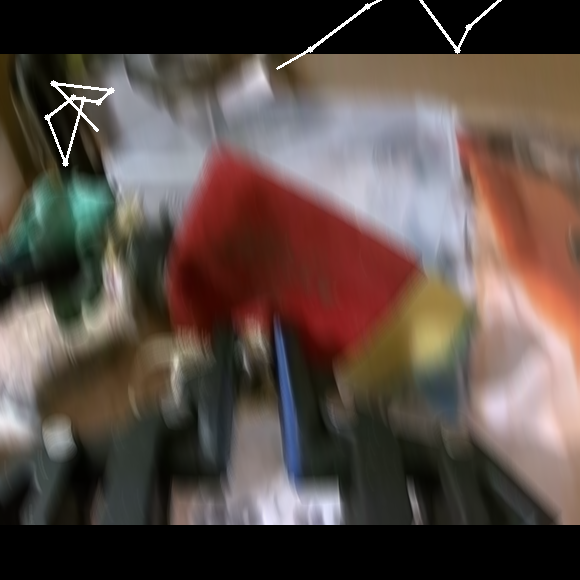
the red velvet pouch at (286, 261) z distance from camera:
11.5 cm
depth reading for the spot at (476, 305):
21.0 cm
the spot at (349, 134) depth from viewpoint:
35.8 cm
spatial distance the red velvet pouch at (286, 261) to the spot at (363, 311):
2.9 cm
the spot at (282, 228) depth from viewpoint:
11.3 cm
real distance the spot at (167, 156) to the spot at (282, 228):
25.3 cm
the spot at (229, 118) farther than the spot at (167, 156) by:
5.3 cm
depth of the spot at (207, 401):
8.1 cm
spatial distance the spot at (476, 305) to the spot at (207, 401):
18.6 cm
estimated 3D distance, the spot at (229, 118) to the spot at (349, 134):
13.1 cm
